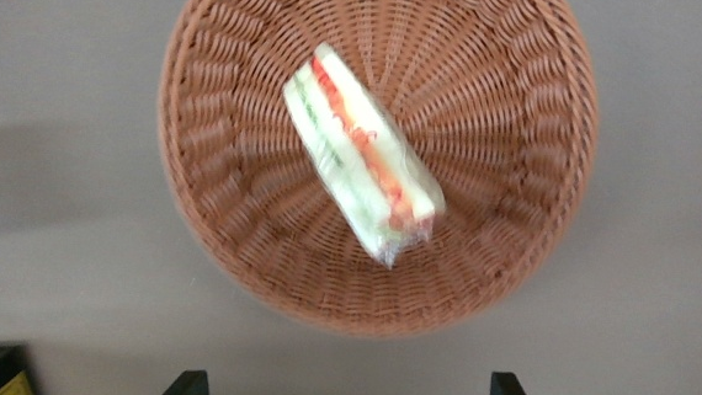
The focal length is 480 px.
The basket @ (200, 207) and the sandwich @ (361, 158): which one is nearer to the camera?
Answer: The sandwich.
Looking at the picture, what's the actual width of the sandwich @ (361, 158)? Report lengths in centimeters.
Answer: 5.5 cm.
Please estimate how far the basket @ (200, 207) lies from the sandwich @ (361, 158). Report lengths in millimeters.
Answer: 137 mm.
